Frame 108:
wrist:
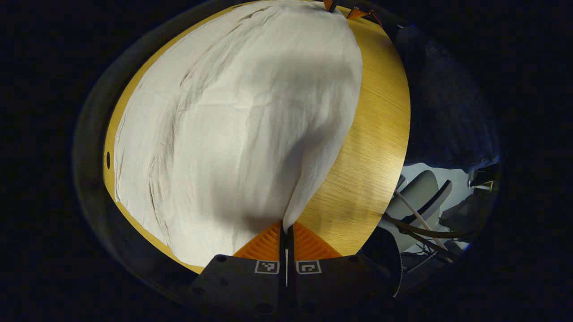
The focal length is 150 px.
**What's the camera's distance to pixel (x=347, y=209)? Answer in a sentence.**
In this image, the depth of pixel (x=347, y=209) is roughly 13.3cm.

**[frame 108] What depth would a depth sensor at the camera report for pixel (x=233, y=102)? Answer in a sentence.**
Pixel (x=233, y=102) is at a depth of 12.8cm.

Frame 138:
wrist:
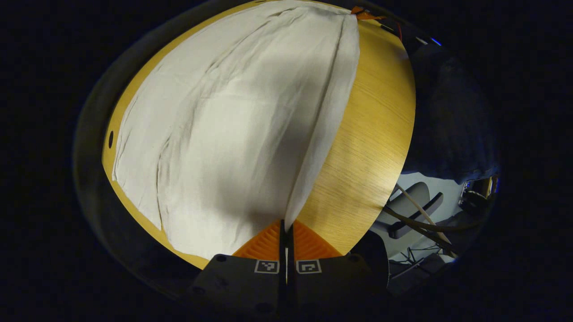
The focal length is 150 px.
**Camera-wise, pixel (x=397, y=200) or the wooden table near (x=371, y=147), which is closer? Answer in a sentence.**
Of pixel (x=397, y=200) and the wooden table near (x=371, y=147), the one in front from the camera's view is the wooden table near (x=371, y=147).

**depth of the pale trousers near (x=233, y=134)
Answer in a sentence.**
Relative to the camera, the pale trousers near (x=233, y=134) sit at a depth of 14.4cm.

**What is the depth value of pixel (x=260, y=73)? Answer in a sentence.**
Pixel (x=260, y=73) has a depth from the camera of 13.8cm.

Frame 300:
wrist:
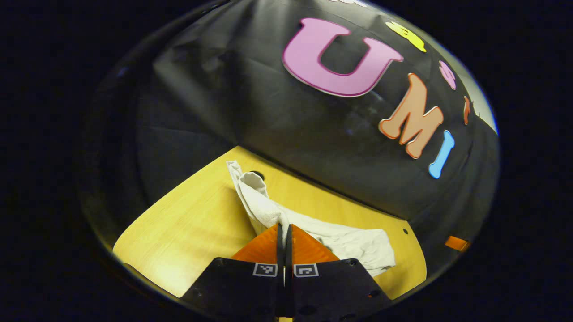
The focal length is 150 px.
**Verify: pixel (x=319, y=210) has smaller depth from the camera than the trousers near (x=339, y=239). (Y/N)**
N

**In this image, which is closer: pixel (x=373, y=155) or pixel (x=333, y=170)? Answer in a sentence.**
Measured from the camera, the closer of pixel (x=373, y=155) and pixel (x=333, y=170) is pixel (x=373, y=155).

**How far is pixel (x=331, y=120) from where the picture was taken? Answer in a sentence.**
Pixel (x=331, y=120) sits 38.9cm from the camera.

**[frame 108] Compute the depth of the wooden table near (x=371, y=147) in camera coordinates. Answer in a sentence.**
The scene depth at the wooden table near (x=371, y=147) is 12.8cm.

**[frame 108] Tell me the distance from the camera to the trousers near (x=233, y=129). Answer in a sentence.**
The picture puts the trousers near (x=233, y=129) at a depth of 13.0cm.

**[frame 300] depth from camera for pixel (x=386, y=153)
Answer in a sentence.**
The camera is separated from pixel (x=386, y=153) by 39.0cm.

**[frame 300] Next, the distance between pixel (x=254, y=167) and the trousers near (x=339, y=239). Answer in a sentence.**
Going straight from pixel (x=254, y=167) to the trousers near (x=339, y=239) covers 36.0cm.

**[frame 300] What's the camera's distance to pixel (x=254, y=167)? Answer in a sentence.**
Pixel (x=254, y=167) lies at roughly 47.4cm from the camera.

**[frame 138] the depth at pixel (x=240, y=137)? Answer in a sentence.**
Relative to the camera, pixel (x=240, y=137) sits at a depth of 14.5cm.

